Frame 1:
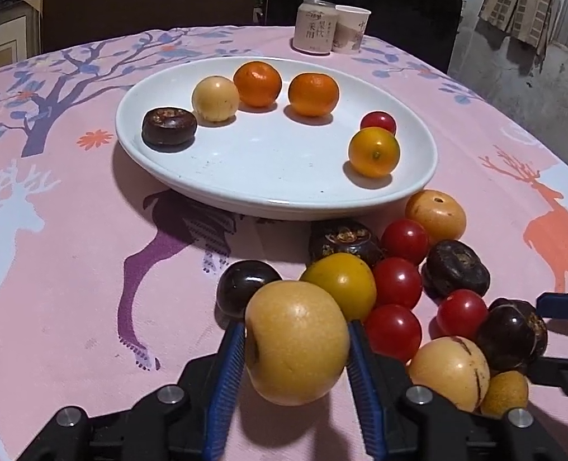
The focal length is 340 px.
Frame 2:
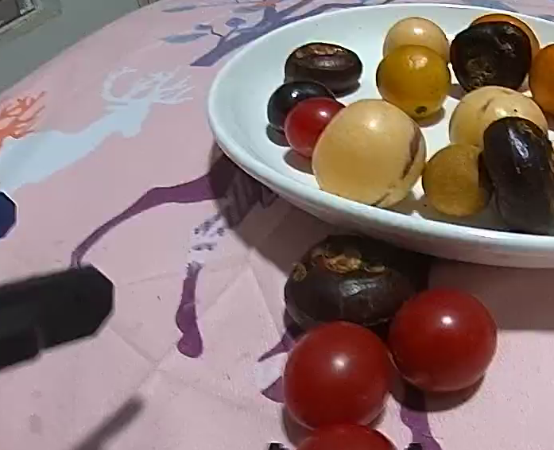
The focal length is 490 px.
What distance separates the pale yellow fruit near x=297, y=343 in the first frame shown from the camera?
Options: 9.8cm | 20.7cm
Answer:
9.8cm
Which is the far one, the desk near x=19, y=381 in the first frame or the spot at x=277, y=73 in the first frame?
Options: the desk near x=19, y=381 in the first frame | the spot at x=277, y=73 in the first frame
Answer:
the spot at x=277, y=73 in the first frame
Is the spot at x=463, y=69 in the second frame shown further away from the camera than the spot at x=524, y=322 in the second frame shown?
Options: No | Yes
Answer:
Yes
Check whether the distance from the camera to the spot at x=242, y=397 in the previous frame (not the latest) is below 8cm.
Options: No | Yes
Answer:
No
